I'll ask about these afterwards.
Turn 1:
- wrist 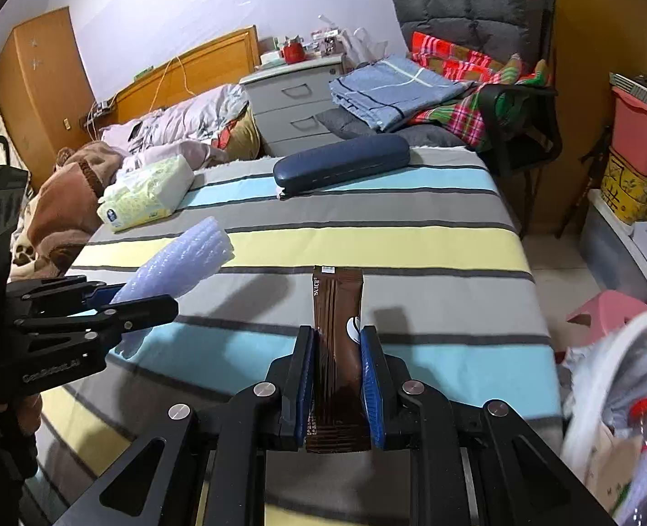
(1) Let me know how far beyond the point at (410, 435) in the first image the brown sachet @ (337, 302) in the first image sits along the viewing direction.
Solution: 66 millimeters more distance.
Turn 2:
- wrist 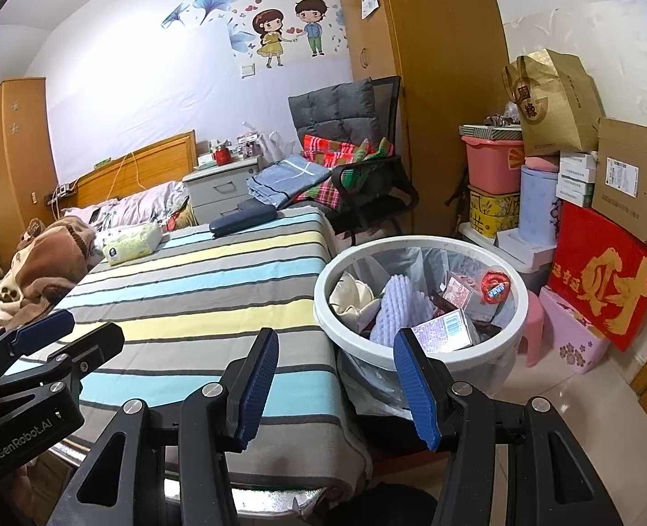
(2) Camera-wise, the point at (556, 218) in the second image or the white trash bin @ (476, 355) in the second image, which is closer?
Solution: The white trash bin @ (476, 355) in the second image.
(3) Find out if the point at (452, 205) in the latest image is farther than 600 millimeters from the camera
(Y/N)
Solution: Y
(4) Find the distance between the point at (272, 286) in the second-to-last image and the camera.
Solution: About 201 millimeters from the camera.
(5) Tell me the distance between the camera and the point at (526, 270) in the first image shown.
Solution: It's roughly 162 millimeters from the lens.
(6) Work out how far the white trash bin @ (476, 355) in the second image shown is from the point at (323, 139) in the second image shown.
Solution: Roughly 966 millimeters.
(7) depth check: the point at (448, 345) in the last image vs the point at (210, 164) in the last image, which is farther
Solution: The point at (210, 164) in the last image lies farther out.
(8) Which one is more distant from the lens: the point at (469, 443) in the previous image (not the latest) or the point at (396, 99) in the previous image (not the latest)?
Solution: the point at (396, 99) in the previous image (not the latest)
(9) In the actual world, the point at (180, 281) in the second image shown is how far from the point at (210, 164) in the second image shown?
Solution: My estimate is 1189 millimeters.
